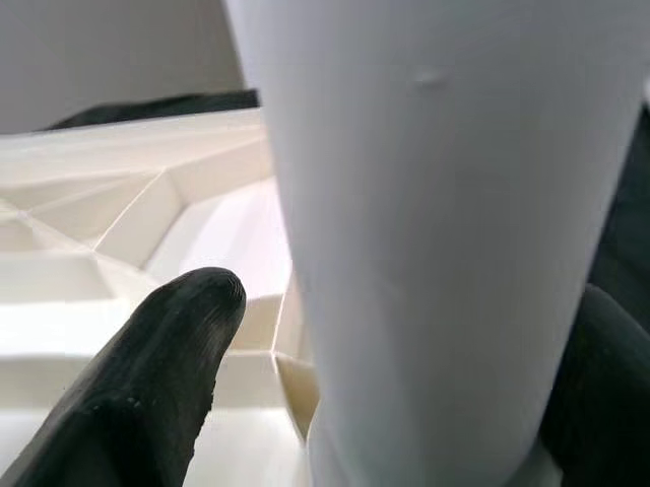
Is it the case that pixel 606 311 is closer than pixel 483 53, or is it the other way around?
pixel 483 53

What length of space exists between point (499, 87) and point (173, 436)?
0.066 metres

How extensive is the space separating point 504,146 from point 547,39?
1.2cm

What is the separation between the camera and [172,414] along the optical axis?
0.063 metres

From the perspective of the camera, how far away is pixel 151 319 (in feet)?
0.231

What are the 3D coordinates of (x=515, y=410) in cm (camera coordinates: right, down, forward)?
(2.8, 2.6, 6.1)

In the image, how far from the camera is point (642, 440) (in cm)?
5.7

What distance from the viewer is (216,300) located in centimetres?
8.4

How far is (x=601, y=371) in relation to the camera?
0.062 m

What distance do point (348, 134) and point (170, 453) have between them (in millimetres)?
54

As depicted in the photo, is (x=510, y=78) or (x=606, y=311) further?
(x=606, y=311)

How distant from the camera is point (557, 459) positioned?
0.217 ft

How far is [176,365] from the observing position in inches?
2.59

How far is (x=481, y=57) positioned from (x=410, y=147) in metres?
0.012

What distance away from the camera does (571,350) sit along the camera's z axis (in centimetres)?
6.6

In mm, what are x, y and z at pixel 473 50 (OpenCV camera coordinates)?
(16, -20, 43)

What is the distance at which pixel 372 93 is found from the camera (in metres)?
0.048

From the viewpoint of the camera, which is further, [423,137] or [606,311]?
[606,311]

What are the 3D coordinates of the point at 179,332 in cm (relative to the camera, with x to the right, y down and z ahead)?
(-2.5, 1.6, 7.0)

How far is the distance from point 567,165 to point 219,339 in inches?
2.62
